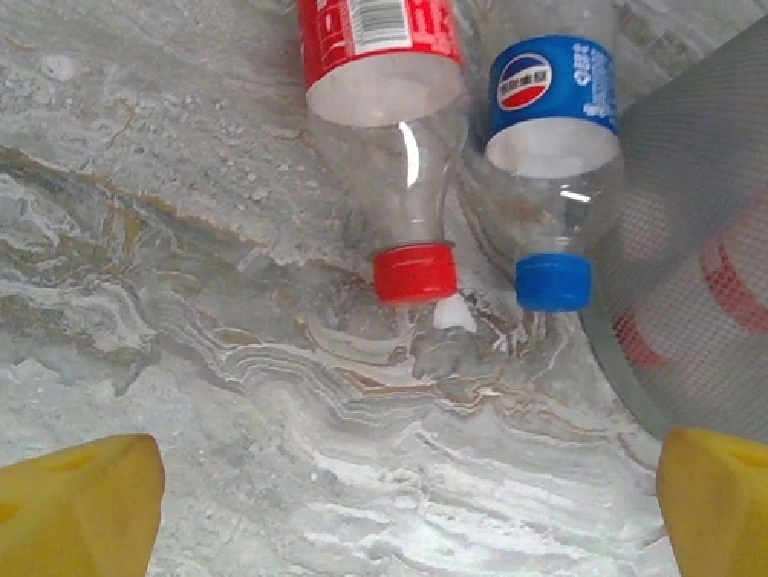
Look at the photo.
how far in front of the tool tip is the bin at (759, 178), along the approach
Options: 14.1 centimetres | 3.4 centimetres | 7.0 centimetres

14.1 centimetres

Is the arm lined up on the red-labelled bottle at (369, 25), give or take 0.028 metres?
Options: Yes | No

No

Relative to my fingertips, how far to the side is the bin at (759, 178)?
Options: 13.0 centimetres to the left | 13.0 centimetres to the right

13.0 centimetres to the right

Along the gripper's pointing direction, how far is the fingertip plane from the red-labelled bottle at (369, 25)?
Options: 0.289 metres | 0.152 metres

0.152 metres

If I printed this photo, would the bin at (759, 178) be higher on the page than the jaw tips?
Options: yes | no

yes

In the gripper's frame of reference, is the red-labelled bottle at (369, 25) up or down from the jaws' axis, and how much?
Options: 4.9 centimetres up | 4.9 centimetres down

4.9 centimetres up

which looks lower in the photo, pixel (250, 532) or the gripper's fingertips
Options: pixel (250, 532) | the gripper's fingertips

pixel (250, 532)

